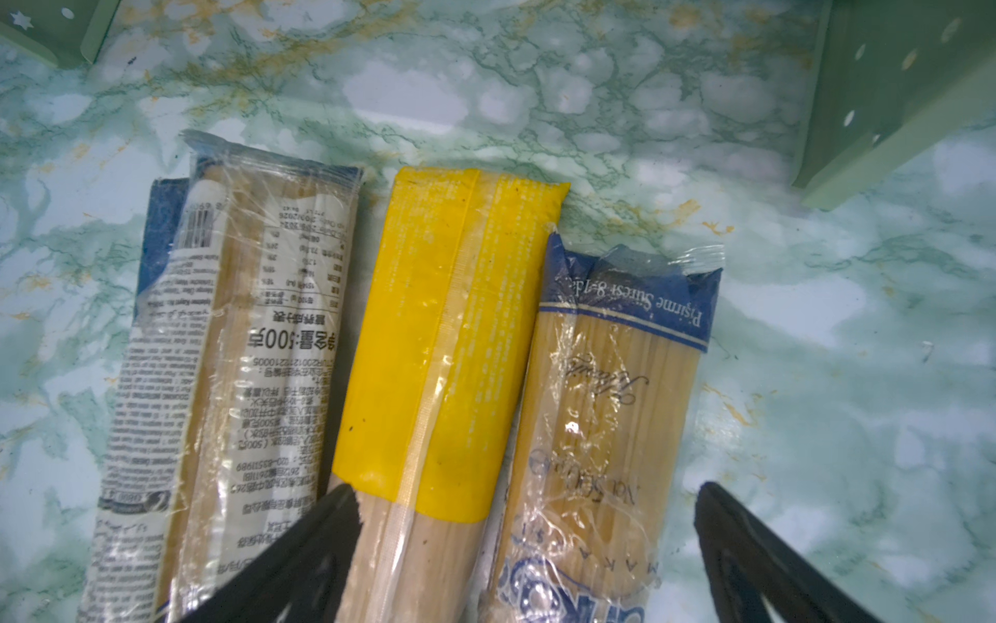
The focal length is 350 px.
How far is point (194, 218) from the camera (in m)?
0.150
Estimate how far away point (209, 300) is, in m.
0.143
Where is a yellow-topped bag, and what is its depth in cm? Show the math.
Location: (468, 226)
Endpoints: (350, 378), (512, 416)
Apparent span = sqrt((512 - 350)^2 + (416 - 378)^2) = 166 px
Physical span: about 7.5 cm
Distance = focal length * physical span / apparent span = 350 * 7.5 / 166 = 15.8 cm
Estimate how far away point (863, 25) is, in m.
0.153
